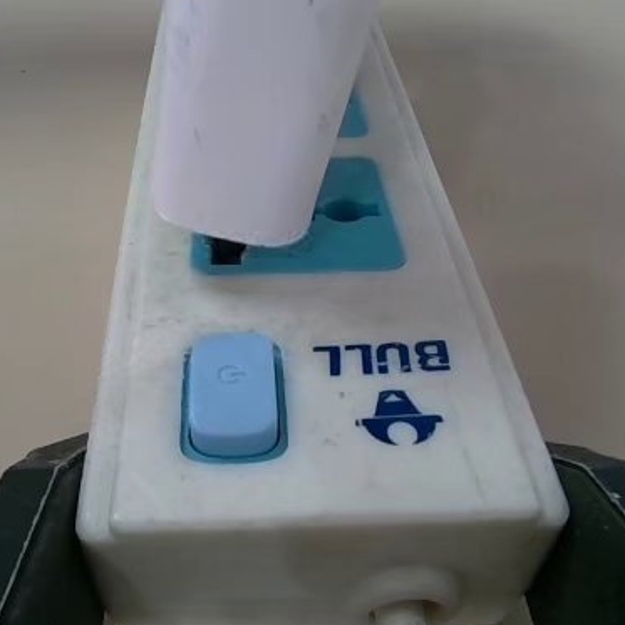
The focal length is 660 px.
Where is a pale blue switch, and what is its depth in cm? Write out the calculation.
Location: (233, 409)
Edge pixels: (188, 395), (277, 395)
Size in the image = 277 − 188 = 89 px
Physical size ≈ 1.1 cm
Distance from the camera = focal length × physical size ÷ size in the image = 660 × 1.1 ÷ 89 = 8.2 cm
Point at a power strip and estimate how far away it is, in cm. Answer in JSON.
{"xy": [315, 454], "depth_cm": 7.6}
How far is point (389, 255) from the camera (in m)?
0.098
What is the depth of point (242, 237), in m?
0.089
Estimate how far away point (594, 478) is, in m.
0.073
